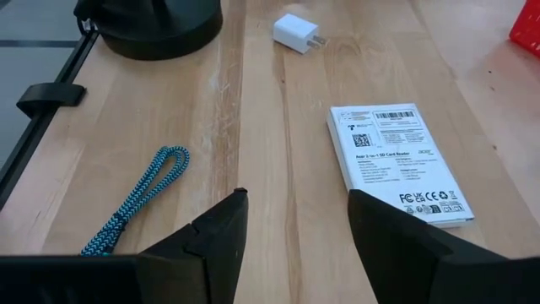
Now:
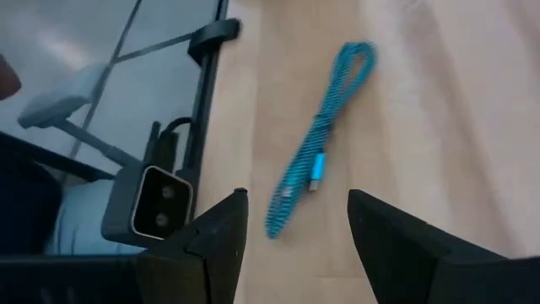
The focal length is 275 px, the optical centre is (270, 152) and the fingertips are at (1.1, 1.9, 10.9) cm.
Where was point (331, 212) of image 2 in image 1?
out of view
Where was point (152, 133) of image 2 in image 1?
out of view
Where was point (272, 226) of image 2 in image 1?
out of view
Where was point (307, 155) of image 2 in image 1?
[91, 253]
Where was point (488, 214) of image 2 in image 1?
out of view
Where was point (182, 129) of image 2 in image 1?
out of view
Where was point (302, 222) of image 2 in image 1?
out of view
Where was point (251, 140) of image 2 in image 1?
[51, 222]
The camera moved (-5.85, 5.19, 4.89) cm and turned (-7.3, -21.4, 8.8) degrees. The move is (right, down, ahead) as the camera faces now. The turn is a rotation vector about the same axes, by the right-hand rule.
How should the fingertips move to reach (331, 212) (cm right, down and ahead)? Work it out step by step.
Same point in image 1: out of view, so can't triangulate
Depth by eye: about 16.5 cm
Right of the camera = (x - centre x) * depth / focal length = (331 - 270) * 16.5 / 275 = 3.7 cm
Down from the camera = (y - centre y) * depth / focal length = (212 - 152) * 16.5 / 275 = 3.6 cm
Offset = (right, down, depth) - fingertips = (3.7, 3.6, 16.5) - (1.1, 1.9, 10.9) = (2.6, 1.7, 5.6) cm
Between the fingers? no
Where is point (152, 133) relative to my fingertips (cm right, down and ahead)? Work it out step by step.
Same point in image 1: out of view, so can't triangulate
Depth by eye: about 20.2 cm
Right of the camera = (x - centre x) * depth / focal length = (152 - 270) * 20.2 / 275 = -8.7 cm
Down from the camera = (y - centre y) * depth / focal length = (133 - 152) * 20.2 / 275 = -1.4 cm
Offset = (right, down, depth) - fingertips = (-8.7, -1.4, 20.2) - (1.1, 1.9, 10.9) = (-9.8, -3.3, 9.3) cm
Between the fingers? no
